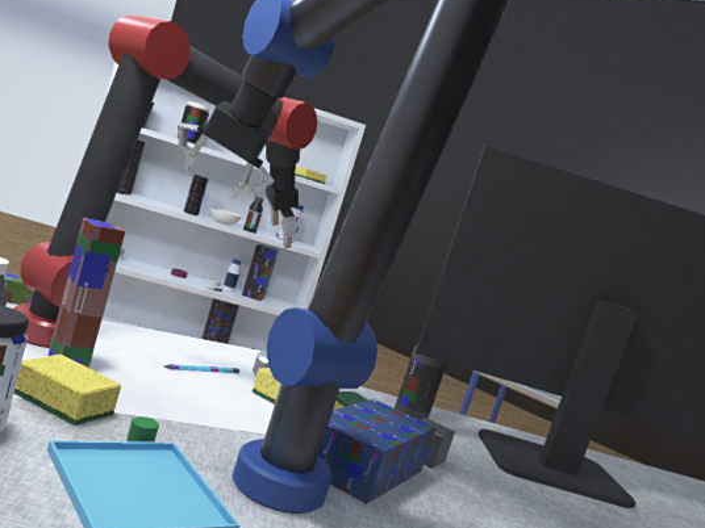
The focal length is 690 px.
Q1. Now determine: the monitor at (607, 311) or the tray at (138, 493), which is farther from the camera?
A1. The monitor.

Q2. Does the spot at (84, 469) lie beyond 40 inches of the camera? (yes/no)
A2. No.

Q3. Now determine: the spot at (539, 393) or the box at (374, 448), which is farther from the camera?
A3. The spot at (539, 393).

